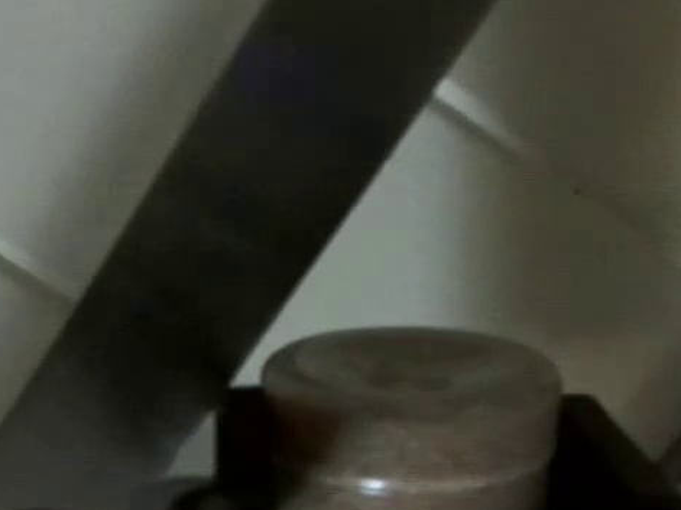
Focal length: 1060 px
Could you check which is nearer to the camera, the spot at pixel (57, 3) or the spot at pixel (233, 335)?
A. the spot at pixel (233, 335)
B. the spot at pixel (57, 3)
A. the spot at pixel (233, 335)
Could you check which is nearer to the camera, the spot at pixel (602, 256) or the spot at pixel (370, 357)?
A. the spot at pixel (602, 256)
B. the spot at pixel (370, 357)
B. the spot at pixel (370, 357)
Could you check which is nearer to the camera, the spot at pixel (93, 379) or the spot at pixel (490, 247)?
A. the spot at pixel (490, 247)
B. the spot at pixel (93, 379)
B. the spot at pixel (93, 379)
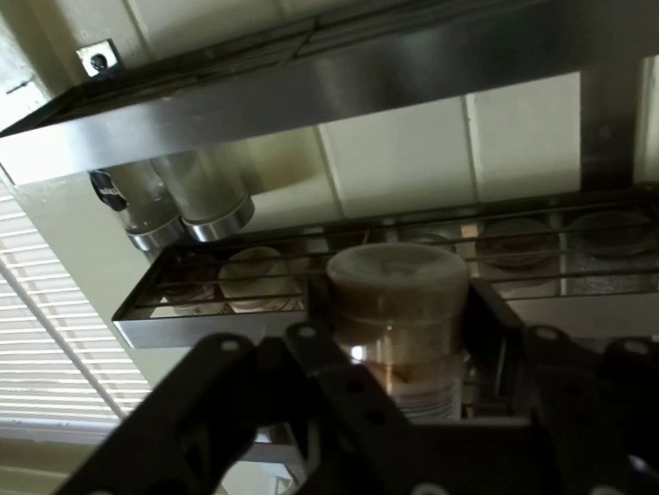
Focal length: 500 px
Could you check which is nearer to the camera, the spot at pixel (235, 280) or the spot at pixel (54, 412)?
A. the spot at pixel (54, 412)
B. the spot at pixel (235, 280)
B. the spot at pixel (235, 280)
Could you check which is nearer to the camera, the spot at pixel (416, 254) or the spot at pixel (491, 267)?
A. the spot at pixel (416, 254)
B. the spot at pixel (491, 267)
A. the spot at pixel (416, 254)
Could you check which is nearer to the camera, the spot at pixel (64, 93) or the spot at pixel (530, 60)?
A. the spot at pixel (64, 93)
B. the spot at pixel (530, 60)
B. the spot at pixel (530, 60)
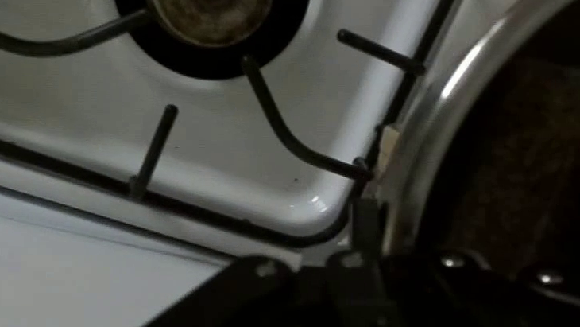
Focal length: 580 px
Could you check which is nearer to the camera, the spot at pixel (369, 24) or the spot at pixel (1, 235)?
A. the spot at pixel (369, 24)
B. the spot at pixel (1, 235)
B. the spot at pixel (1, 235)
